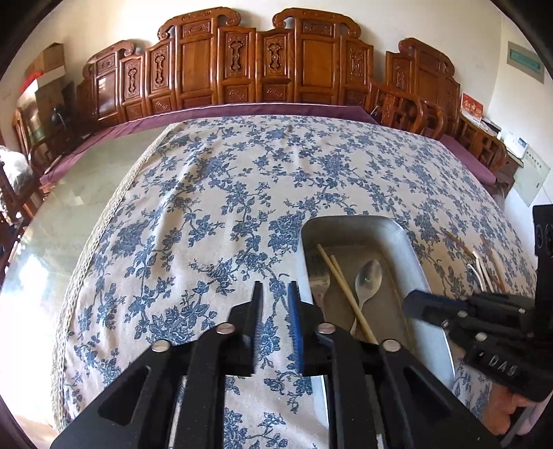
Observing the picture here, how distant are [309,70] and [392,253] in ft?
3.95

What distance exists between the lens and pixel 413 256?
7.44 inches

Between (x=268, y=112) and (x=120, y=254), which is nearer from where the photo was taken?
(x=120, y=254)

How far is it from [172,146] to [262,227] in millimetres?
342

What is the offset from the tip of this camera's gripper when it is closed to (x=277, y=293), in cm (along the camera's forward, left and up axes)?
(8.9, -0.2, -2.7)

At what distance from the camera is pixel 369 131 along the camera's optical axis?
0.54 meters

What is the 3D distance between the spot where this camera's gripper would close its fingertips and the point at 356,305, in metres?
0.12

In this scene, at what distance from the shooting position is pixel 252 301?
0.10m

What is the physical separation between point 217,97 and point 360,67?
0.88 meters

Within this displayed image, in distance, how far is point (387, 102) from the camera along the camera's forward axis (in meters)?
0.82

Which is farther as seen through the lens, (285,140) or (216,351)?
(285,140)

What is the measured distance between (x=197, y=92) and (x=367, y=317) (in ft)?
4.44

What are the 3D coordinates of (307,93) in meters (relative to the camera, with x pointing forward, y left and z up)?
(1.033, -0.182, 0.823)

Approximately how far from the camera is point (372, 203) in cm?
31.9

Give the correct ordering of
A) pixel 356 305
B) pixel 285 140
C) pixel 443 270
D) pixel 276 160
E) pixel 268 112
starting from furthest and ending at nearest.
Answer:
pixel 268 112
pixel 285 140
pixel 276 160
pixel 443 270
pixel 356 305

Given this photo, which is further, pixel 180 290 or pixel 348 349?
pixel 180 290

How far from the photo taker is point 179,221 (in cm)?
28.3

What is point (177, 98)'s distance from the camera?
3.294 feet

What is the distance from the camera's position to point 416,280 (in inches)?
7.19

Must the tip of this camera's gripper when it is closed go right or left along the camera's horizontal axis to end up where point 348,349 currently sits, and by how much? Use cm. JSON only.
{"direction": "right", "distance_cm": 2.7}

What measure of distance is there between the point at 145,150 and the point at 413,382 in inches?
24.04

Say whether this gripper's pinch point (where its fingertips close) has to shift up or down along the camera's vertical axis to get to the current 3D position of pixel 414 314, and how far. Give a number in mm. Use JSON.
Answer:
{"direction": "down", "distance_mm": 25}

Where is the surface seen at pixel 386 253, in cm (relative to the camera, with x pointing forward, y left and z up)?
(24.2, -13.9, -2.3)

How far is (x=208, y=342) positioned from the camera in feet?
0.23

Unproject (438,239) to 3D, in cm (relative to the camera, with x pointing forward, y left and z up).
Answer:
(27.5, -26.6, -0.8)

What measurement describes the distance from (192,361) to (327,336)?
5.1cm

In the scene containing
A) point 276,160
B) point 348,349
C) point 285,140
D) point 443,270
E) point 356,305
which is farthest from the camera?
point 285,140
